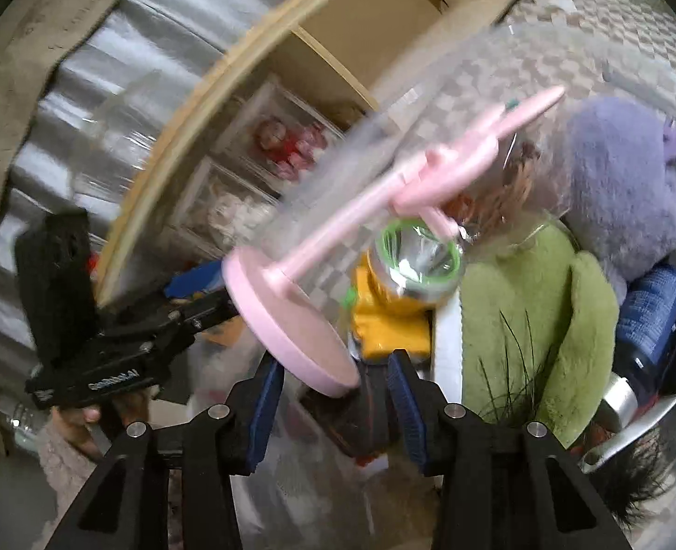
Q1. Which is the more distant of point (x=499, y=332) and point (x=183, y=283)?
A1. Point (x=183, y=283)

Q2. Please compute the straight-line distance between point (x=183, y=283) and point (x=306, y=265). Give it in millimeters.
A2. 111 mm

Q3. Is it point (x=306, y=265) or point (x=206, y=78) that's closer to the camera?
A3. Point (x=306, y=265)

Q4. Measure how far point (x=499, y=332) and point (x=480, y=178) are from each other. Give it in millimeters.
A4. 82 mm

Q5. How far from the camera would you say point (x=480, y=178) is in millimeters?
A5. 137 mm

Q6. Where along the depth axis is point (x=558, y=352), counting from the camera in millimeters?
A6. 94 mm

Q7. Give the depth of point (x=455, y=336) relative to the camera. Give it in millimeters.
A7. 142 mm

